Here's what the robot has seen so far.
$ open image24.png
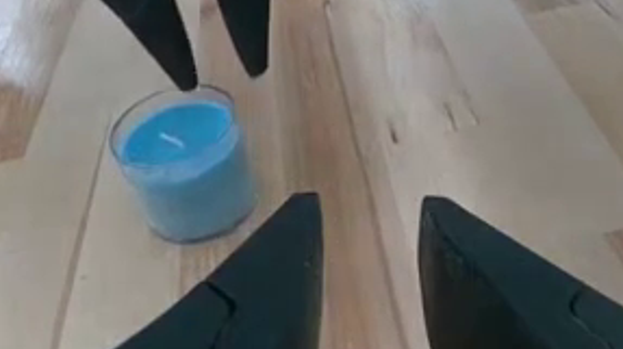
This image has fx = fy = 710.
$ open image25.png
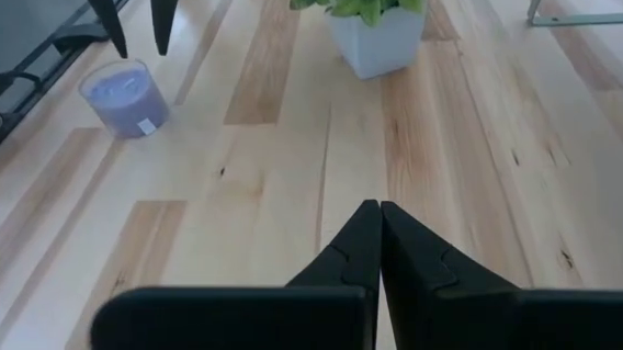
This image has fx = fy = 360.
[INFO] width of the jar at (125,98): 1.9 in
